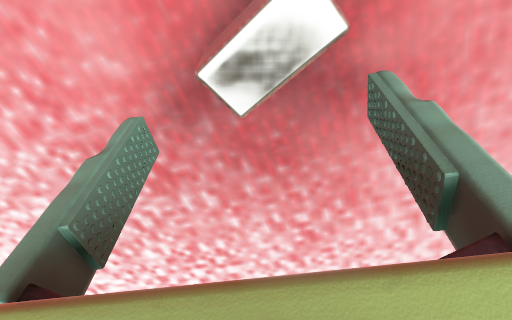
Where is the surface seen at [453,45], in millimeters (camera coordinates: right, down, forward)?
(97, -56, 149)

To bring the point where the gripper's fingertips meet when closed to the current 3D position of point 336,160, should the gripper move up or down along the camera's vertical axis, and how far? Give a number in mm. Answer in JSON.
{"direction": "down", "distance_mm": 21}

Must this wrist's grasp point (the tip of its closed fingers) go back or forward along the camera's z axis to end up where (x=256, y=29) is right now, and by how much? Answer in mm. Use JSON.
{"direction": "back", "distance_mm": 31}

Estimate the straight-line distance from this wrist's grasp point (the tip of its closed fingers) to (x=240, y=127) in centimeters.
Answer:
3.5

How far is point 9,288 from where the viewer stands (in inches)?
2.91

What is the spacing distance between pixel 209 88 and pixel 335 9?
58mm

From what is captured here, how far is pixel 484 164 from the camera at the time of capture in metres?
0.07

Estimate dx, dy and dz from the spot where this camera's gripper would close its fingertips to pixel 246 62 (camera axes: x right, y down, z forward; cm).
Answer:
(-0.3, -1.8, -2.3)

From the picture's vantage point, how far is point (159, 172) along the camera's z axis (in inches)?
7.91

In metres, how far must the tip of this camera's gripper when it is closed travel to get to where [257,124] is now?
0.03

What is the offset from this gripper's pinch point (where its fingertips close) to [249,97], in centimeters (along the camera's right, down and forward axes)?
(-0.2, -0.6, -1.4)

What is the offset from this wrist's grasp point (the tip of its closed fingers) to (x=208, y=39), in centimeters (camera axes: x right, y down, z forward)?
(-2.3, -3.9, 0.5)

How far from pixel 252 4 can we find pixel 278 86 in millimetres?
36

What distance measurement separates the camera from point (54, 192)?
0.701 feet

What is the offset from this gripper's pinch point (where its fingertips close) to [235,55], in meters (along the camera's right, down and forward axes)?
(-0.007, -0.021, -0.025)

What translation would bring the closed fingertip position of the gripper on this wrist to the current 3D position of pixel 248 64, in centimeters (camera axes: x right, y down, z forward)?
(-0.2, -1.8, -2.3)

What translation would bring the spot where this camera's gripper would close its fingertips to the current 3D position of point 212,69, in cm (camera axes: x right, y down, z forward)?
(-1.7, -1.6, -2.1)

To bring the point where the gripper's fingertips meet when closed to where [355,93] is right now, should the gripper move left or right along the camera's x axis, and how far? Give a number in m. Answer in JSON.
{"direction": "right", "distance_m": 0.055}

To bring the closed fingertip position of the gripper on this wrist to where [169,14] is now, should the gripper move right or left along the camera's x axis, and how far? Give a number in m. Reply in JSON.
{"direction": "left", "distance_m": 0.040}

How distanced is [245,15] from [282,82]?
0.099ft
